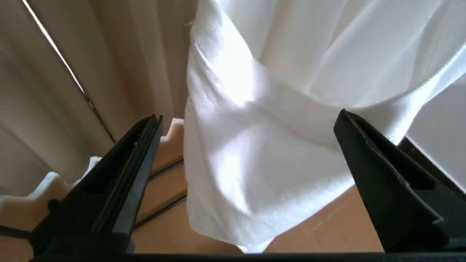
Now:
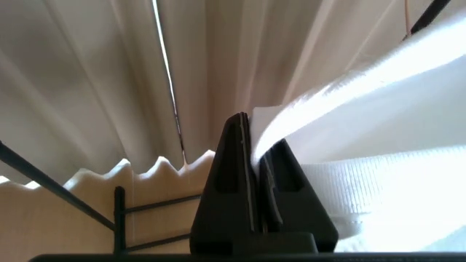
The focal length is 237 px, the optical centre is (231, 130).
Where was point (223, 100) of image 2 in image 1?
[137, 79]
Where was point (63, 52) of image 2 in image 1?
out of view
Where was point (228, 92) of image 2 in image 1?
[139, 69]
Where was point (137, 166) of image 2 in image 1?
[67, 174]
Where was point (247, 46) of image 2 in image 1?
[143, 16]
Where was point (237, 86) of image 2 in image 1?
[147, 60]
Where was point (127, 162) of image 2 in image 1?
[55, 174]
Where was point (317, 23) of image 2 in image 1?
out of view
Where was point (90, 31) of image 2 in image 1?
out of view
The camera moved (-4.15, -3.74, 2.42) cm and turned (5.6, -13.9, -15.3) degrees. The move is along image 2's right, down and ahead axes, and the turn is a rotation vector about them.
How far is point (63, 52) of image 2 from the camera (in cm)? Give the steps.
Same point in image 1: out of view, so can't triangulate
Depth ~ 56.8 cm
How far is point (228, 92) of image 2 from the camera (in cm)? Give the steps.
Same point in image 1: (139, 69)
Lens distortion: small
With the camera's turn undone = (139, 69) rotated by (-5.6, 13.9, 15.3) degrees = (216, 83)
Shift in x = 216 - 228 = -12 px
Pixels from centre = 216 - 231 = -15 px
Depth = (focal length * move right - pixels from centre * move ahead) / shift = (237 * (-4.15) - (-15) * 2.42) / (-12) = (-983.55 - (-36.3)) / (-12) = -947.25 / (-12) = 78.9 cm
